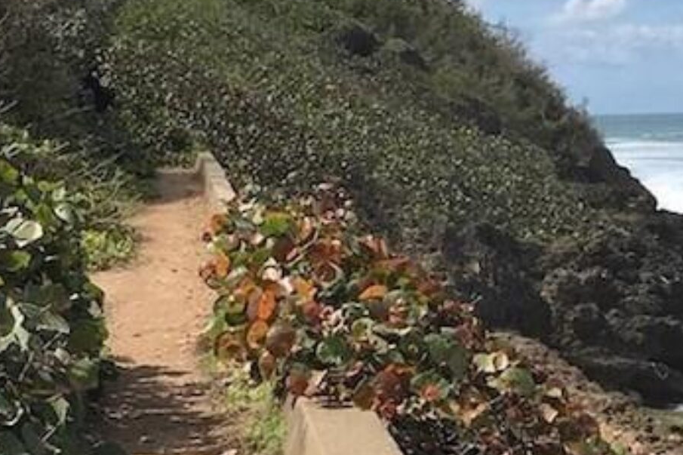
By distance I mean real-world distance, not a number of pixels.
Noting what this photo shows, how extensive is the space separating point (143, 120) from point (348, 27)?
11791 mm

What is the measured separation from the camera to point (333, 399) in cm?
549

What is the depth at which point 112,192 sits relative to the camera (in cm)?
1448

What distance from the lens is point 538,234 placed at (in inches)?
838

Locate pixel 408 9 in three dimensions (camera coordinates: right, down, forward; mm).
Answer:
(1551, -5089, 36127)

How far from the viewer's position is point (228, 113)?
65.9ft

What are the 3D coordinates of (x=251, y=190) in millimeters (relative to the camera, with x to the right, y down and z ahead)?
(-688, -284, 11681)

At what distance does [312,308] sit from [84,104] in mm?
12484

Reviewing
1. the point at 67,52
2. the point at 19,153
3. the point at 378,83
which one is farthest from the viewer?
the point at 378,83

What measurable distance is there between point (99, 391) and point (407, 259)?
5.45 ft

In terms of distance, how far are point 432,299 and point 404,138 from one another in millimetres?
15908

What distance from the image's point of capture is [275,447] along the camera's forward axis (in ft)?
18.8

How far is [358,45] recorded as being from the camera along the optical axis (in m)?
30.7

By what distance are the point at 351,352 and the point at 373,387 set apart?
0.22 m

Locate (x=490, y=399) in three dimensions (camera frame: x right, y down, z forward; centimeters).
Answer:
(57, 66, 586)

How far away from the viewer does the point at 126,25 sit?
990 inches

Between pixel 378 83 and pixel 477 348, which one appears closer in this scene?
pixel 477 348

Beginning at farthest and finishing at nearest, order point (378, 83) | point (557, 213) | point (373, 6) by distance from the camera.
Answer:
point (373, 6)
point (378, 83)
point (557, 213)

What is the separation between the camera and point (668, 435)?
15.0m

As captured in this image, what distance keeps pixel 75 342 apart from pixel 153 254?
21.5 ft

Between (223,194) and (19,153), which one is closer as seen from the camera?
(19,153)

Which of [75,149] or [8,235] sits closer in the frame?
[8,235]

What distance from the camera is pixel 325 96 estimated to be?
893 inches
